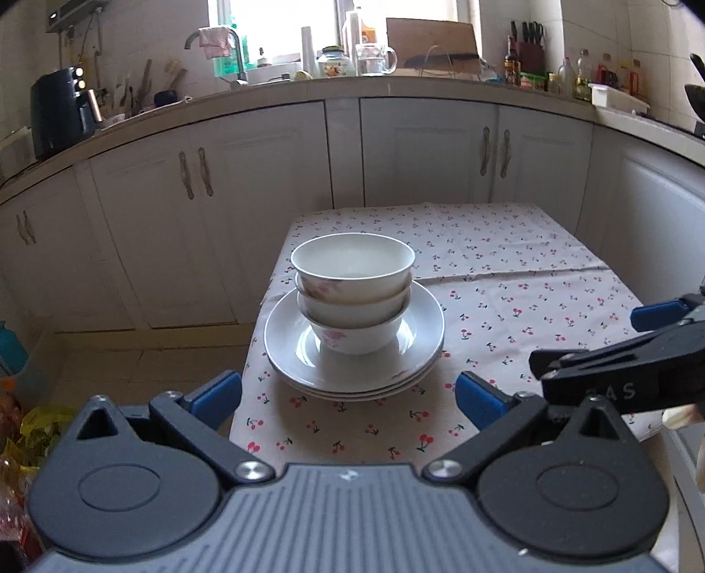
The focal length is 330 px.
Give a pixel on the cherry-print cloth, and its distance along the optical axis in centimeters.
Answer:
(529, 273), 46.4 centimeters

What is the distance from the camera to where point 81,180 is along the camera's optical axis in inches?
29.46

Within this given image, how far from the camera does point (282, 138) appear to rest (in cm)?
76.6

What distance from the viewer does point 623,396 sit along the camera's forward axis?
86 mm

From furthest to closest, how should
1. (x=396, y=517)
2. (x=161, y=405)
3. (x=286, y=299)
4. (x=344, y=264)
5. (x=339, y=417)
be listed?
(x=286, y=299), (x=344, y=264), (x=339, y=417), (x=161, y=405), (x=396, y=517)

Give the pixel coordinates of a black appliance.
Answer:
[57, 110]

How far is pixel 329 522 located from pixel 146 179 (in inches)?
40.38

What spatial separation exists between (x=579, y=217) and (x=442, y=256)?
782mm

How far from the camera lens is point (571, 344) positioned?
0.340 metres

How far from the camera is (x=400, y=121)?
75.5 cm

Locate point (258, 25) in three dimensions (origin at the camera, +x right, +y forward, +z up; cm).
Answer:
(-36.7, 95.5, 110.5)

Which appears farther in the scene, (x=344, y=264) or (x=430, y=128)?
(x=430, y=128)

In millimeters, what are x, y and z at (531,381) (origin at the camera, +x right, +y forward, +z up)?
(194, 302, -90)

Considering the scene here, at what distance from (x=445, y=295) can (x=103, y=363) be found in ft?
4.507

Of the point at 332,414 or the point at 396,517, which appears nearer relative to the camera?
the point at 396,517

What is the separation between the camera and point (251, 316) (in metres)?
1.113

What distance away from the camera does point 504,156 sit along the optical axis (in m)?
0.804

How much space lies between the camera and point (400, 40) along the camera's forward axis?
926mm

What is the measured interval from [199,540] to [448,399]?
11.85 inches
